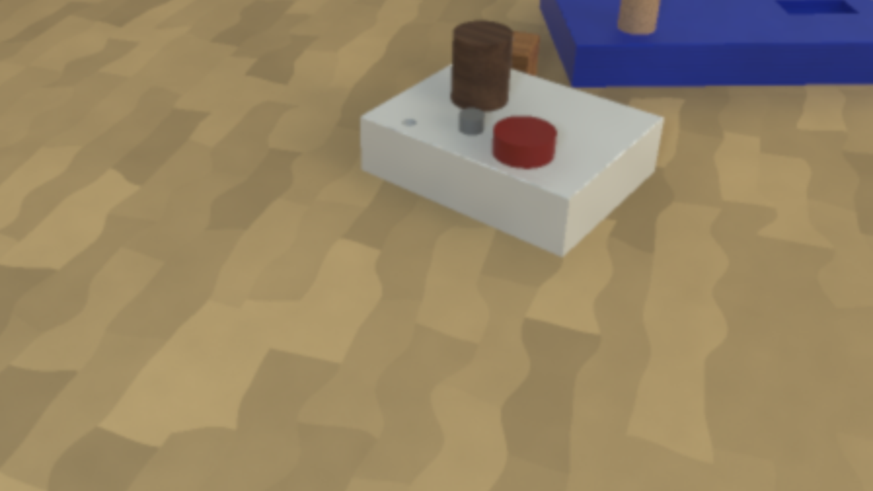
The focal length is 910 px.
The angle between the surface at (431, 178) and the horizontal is 90 degrees.
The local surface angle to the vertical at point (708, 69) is 0 degrees.
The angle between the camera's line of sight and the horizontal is 37 degrees.
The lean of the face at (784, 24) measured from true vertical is 87 degrees.
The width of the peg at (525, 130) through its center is 2.7 centimetres.
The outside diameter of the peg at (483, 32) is 2.8 centimetres.
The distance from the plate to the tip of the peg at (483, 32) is 3.4 centimetres.
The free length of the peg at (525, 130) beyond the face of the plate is 1.1 centimetres.
